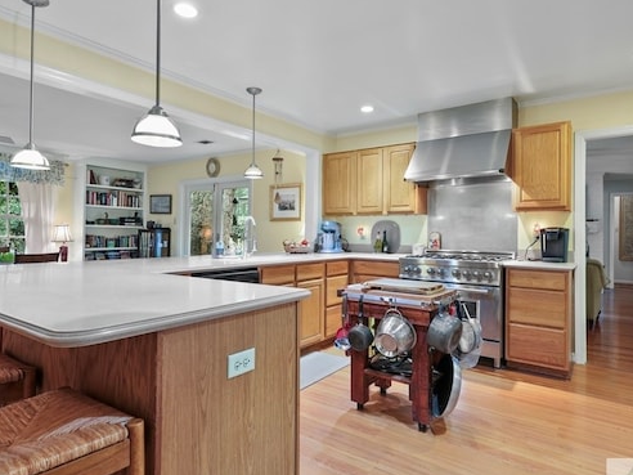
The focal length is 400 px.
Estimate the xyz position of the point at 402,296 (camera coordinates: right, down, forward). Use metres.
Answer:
(0.50, 0.34, 2.29)

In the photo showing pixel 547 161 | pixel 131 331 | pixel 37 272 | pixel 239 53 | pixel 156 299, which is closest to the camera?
pixel 131 331

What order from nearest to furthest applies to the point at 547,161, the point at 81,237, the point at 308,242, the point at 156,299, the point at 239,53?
the point at 156,299, the point at 239,53, the point at 547,161, the point at 308,242, the point at 81,237

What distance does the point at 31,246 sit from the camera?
6.37m

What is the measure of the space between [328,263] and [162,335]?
2917 millimetres

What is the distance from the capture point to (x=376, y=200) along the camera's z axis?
455 cm

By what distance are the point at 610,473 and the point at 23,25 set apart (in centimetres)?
404

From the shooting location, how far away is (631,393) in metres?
2.74

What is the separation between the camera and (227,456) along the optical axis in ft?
4.29

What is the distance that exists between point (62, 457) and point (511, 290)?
127 inches

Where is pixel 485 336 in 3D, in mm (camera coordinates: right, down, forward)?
(1448, 847, 3346)

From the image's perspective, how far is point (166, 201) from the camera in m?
7.21

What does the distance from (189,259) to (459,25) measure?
2647 millimetres

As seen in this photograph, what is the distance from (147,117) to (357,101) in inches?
96.0

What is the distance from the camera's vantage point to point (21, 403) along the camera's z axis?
1159 mm

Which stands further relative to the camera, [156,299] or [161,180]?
[161,180]

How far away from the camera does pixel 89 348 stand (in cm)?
129

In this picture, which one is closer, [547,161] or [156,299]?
[156,299]

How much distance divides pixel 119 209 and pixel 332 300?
16.6ft

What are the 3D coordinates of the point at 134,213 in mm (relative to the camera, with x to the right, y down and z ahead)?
(-3403, -457, 7521)

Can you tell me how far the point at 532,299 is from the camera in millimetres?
3171

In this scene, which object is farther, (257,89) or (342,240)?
(342,240)

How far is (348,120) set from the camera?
4512mm
